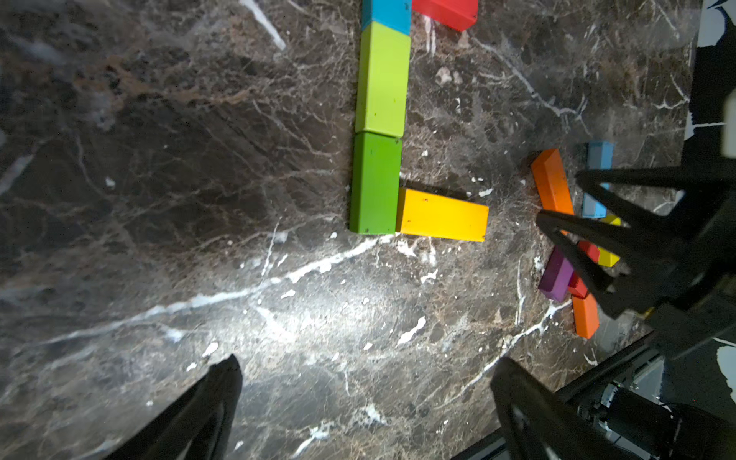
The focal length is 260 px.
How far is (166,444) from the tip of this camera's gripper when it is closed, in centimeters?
5.8

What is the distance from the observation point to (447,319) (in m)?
0.232

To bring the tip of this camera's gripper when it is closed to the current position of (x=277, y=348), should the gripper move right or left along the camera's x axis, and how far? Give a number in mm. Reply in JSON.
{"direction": "left", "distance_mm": 53}

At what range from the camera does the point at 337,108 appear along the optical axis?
167 mm

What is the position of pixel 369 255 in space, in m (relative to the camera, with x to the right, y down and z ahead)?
(0.006, 0.022, 0.188)

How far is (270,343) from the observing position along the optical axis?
0.160 metres

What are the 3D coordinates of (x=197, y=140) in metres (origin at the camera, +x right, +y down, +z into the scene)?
(-0.084, -0.040, 0.132)

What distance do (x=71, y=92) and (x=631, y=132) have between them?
1.913ft

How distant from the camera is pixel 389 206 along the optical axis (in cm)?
17.5

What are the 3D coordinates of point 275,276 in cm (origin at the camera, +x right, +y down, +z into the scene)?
(-5.3, 3.0, 15.8)

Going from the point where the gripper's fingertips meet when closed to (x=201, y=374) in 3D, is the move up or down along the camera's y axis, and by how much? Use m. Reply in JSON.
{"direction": "down", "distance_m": 0.029}

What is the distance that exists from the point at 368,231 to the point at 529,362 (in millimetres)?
282

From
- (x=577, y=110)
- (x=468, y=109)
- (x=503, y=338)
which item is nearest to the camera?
(x=468, y=109)

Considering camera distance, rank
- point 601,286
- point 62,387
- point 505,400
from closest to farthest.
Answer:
point 505,400 < point 62,387 < point 601,286

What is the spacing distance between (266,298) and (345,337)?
0.064 metres

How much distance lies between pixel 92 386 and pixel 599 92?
51.8cm

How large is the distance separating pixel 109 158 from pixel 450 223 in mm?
205

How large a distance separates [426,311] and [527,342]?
0.171m

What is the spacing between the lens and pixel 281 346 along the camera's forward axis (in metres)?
0.163

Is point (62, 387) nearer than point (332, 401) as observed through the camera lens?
Yes

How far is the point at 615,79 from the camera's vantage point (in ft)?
1.101

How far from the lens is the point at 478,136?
0.228 m

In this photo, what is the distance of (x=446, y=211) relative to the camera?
0.650 ft

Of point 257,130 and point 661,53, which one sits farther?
point 661,53

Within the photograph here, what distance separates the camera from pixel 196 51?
0.128m

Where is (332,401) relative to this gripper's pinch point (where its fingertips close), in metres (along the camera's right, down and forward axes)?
(-0.021, 0.069, 0.089)

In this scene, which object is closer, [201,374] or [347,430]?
[201,374]
